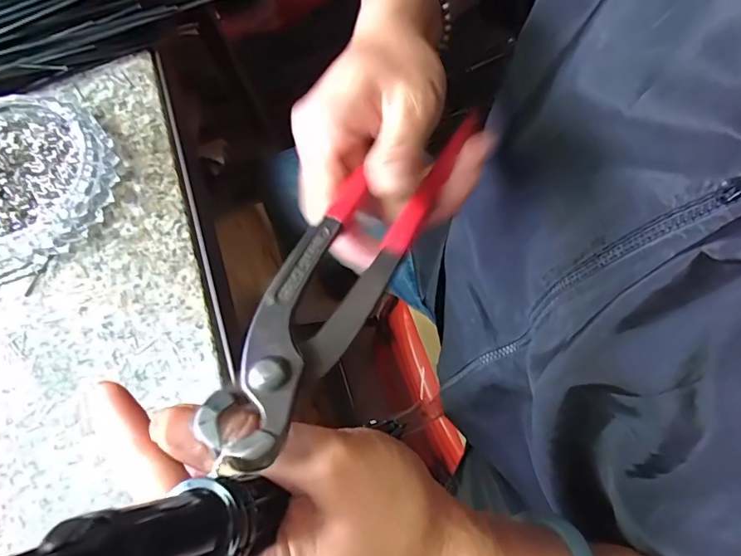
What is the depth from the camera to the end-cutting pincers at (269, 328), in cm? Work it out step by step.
Opposite edges: (473, 111), (230, 475)
Actual size parallel to the image plane ≈ 16.9 cm
Apparent size = sqrt((473 - 230)^2 + (475 - 111)^2) = 438 px
Focal length ≈ 480 px
Depth = focal length * actual size / apparent size = 480 * 16.9 / 438 = 18.5 cm
